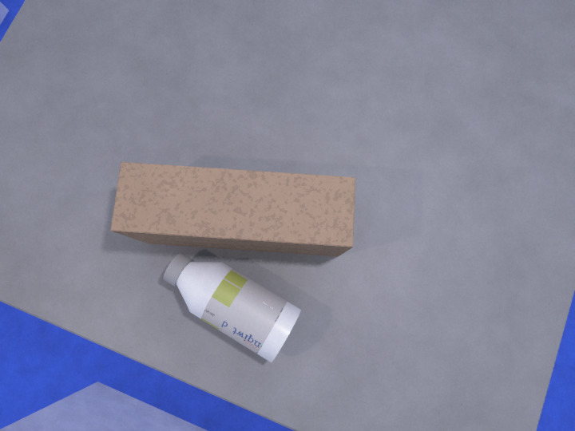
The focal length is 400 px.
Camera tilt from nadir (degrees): 11
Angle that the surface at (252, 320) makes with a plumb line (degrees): 87
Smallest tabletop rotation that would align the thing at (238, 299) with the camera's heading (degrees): 61
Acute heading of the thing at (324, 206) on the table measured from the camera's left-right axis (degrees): 4
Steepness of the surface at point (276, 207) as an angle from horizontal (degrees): 0
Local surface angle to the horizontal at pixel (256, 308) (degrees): 19
